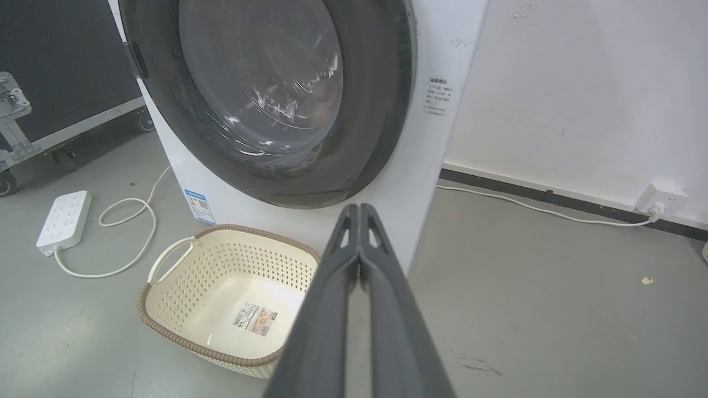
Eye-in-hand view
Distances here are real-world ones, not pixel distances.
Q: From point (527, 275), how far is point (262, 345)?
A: Roughly 66.6 cm
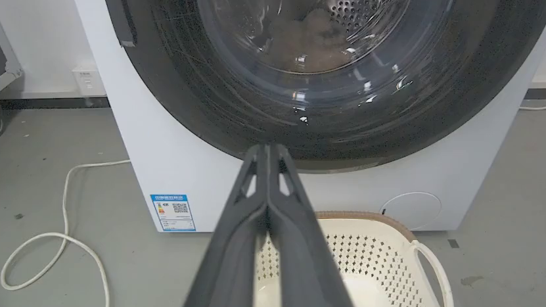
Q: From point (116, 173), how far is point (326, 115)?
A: Roughly 65.2 cm
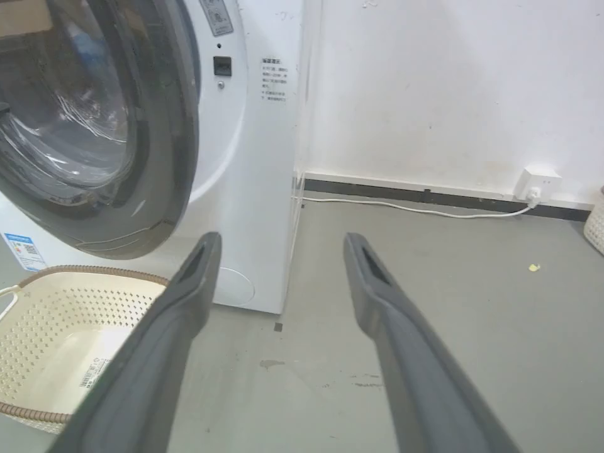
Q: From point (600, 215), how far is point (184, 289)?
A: Roughly 119.9 cm
